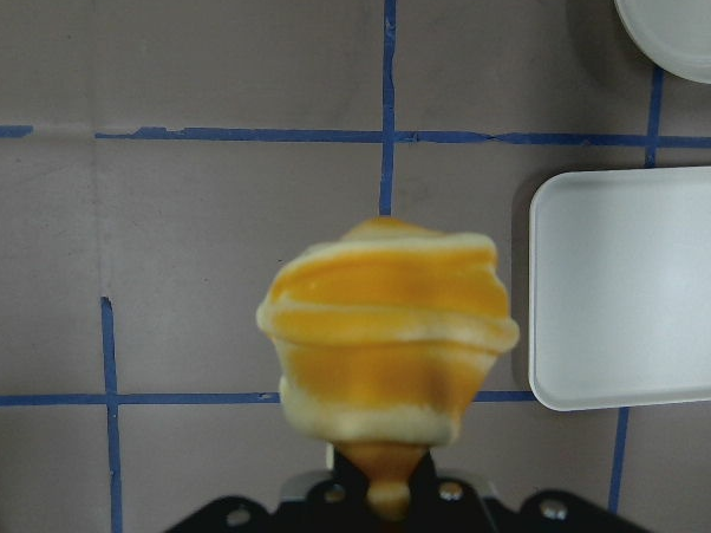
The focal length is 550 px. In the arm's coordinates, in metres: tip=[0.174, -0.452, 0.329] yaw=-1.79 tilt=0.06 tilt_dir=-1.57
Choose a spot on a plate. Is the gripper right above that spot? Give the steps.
Plate: pixel (620, 238)
Spot straight below the gripper: (376, 448)
Error right in the picture ≈ 0.263 m
Error up in the picture ≈ 0.033 m
Picture right, in the arm's axes = (cos(yaw), sin(yaw)) = (cos(-1.79), sin(-1.79)) = (-0.217, -0.976)
Picture up, in the arm's axes = (-sin(yaw), cos(yaw)) = (0.976, -0.217)
Move = error right × picture right + error up × picture up = 0.263 × (-0.217, -0.976) + 0.033 × (0.976, -0.217) = (-0.025, -0.264) m
New position = tip + move = (0.174, -0.452) + (-0.025, -0.264) = (0.149, -0.716) m
Length of the move = √((-0.025)² + (-0.264)²) = 0.265 m
Lined up (within 0.02 m)? 0.265 ≥ 0.02, so no
